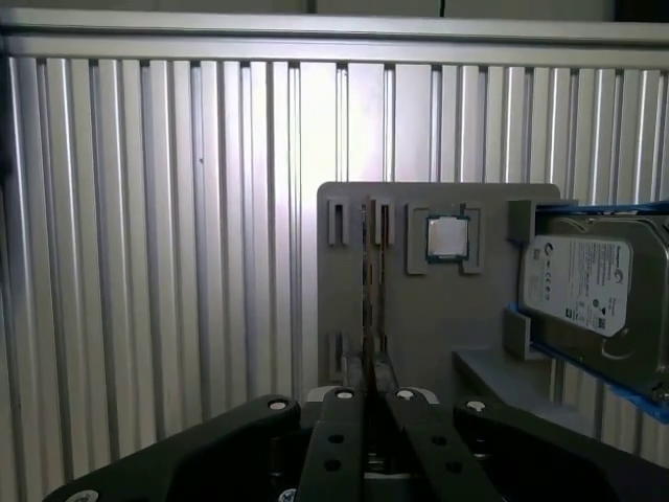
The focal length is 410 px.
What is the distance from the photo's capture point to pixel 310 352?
1.161ft

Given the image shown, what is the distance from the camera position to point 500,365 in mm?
356

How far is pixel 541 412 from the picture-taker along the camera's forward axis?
225mm

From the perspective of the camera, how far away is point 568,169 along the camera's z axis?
35.2 centimetres

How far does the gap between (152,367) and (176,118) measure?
0.682 ft

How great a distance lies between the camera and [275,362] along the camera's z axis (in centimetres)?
35.6

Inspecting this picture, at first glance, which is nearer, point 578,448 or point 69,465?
point 578,448

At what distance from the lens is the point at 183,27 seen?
0.32m

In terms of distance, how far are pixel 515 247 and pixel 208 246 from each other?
0.842ft

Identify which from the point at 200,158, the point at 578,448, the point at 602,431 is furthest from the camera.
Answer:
the point at 602,431

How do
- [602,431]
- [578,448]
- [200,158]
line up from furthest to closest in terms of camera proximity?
[602,431]
[200,158]
[578,448]

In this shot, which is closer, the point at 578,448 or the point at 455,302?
the point at 578,448

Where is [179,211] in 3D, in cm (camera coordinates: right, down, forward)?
(-12.8, -3.6, 33.8)

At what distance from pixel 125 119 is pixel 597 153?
395 mm

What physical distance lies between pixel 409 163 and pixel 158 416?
0.30 metres

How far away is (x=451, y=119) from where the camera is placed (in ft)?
1.12

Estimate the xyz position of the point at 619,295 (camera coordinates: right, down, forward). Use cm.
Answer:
(16.4, 2.3, 23.7)

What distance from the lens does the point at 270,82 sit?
0.33 metres

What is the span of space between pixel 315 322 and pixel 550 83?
0.932 ft

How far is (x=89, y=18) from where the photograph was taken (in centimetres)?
31.7

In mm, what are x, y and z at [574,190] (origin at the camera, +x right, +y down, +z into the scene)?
(206, -56, 353)

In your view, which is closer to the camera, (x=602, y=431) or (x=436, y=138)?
(x=436, y=138)

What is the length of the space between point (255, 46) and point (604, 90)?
295 millimetres
